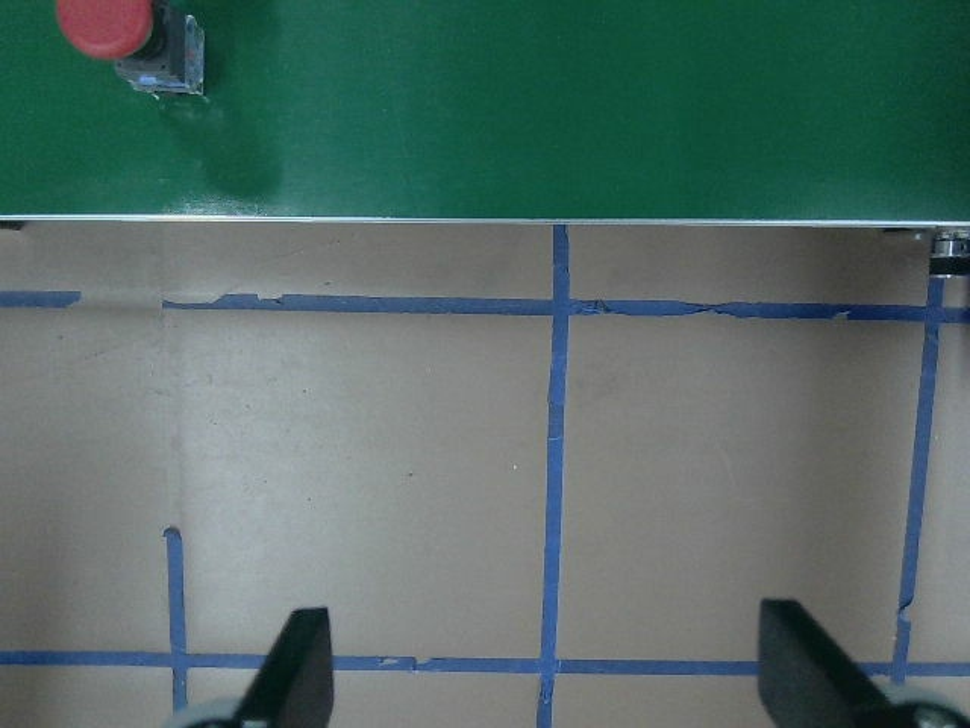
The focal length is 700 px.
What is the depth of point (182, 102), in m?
0.358
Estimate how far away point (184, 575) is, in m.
0.462
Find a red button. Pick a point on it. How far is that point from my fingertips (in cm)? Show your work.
Where the fingertips would meet: at (539, 618), depth ≈ 16.0 cm
Red button: at (106, 29), depth ≈ 28.3 cm
Ahead = object depth - fingertip depth = 28.3 - 16.0 = 12.3 cm
Right of the fingertips ≈ -16.6 cm
Down from the fingertips ≈ -19.3 cm
Total distance = √(ahead² + right² + down²) = √(12.3² + (-16.6)² + (-19.3)²) = 28.3 cm
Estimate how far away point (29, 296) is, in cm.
44.0
